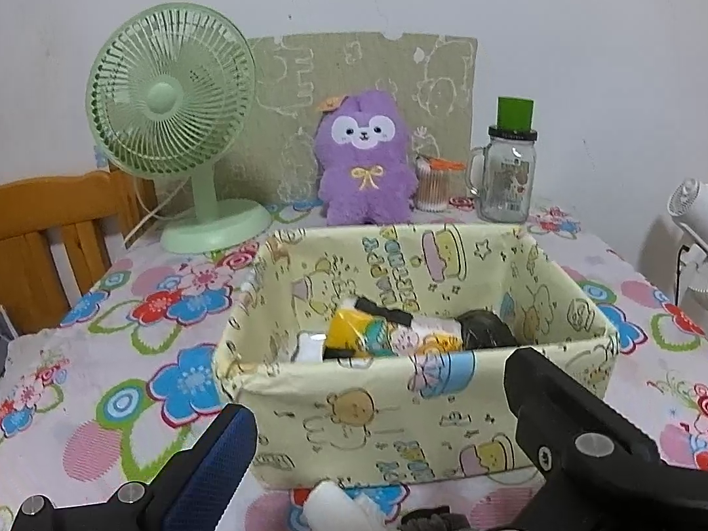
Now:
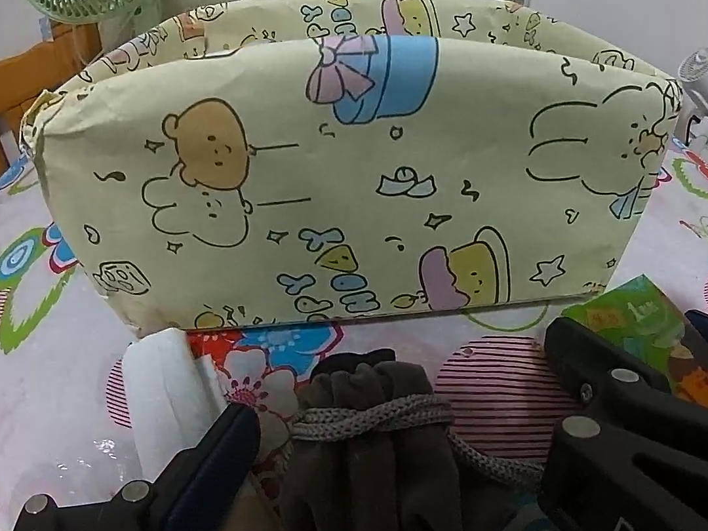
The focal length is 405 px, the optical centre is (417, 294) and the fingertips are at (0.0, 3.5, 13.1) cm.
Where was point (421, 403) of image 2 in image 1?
out of view
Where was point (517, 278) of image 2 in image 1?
[518, 456]
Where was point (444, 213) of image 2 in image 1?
[475, 430]
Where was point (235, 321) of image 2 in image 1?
[343, 484]
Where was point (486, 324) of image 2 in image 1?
[499, 481]
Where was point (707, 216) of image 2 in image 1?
[674, 368]
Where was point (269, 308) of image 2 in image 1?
[366, 478]
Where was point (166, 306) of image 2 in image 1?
[299, 476]
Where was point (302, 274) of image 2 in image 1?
[391, 462]
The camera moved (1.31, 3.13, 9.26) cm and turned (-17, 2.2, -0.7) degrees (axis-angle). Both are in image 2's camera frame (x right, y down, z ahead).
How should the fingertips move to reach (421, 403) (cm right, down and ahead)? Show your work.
Match in image 1: out of view, so can't triangulate
Depth by eye ≈ 9.1 cm
Right of the camera = (x − centre x) × depth ÷ focal length = (421 − 417) × 9.1 ÷ 405 = 0.1 cm
Down from the camera = (y − centre y) × depth ÷ focal length = (403 − 294) × 9.1 ÷ 405 = 2.4 cm
From the fingertips = (right, down, depth) − fingertips = (0.1, 2.4, 9.1) − (0.0, 3.5, 13.1) = (0.1, -1.1, -4.0) cm
Between the fingers? no
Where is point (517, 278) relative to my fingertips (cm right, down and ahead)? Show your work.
Match in image 1: (518, 456)
Lens distortion: too large to triangulate
Depth by eye ≈ 13.8 cm
Right of the camera = (x − centre x) × depth ÷ focal length = (517 − 417) × 13.8 ÷ 405 = 3.4 cm
Down from the camera = (y − centre y) × depth ÷ focal length = (278 − 294) × 13.8 ÷ 405 = -0.5 cm
From the fingertips = (right, down, depth) − fingertips = (3.4, -0.5, 13.8) − (0.0, 3.5, 13.1) = (3.4, -4.0, 0.7) cm
Between the fingers? no
